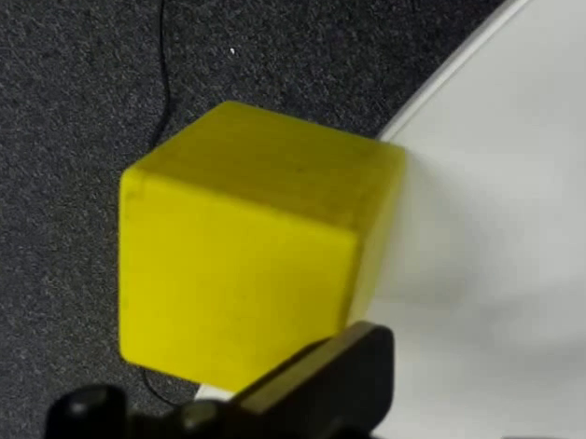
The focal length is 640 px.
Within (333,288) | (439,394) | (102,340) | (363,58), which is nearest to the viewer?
(333,288)

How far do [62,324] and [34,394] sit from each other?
0.760 feet

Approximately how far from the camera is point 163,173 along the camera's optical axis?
149mm

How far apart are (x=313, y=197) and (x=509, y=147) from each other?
1.97 inches

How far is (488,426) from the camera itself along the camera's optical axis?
0.192m

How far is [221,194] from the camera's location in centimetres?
14.5

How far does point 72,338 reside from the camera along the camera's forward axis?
4.482 feet

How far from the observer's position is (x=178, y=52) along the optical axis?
3.273 feet

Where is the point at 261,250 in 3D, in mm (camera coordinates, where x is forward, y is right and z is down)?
(146, -7, 7)

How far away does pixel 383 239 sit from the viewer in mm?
164

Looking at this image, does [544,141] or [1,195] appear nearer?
[544,141]

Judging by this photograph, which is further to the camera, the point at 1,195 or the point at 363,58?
the point at 1,195

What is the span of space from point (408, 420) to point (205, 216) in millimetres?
102

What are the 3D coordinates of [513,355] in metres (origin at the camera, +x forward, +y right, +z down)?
(0.178, 0.064, 0.040)

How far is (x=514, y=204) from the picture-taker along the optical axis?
0.516 feet

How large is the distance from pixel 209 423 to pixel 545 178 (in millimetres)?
99

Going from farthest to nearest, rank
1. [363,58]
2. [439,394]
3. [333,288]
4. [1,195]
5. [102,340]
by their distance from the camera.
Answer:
1. [102,340]
2. [1,195]
3. [363,58]
4. [439,394]
5. [333,288]

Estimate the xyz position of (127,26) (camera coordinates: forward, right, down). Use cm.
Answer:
(100.6, -24.1, -28.9)

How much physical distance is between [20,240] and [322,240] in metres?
1.249

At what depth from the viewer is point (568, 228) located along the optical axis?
0.155 metres

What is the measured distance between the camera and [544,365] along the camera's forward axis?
0.577 ft

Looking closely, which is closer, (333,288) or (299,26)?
(333,288)

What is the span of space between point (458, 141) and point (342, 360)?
0.207 ft
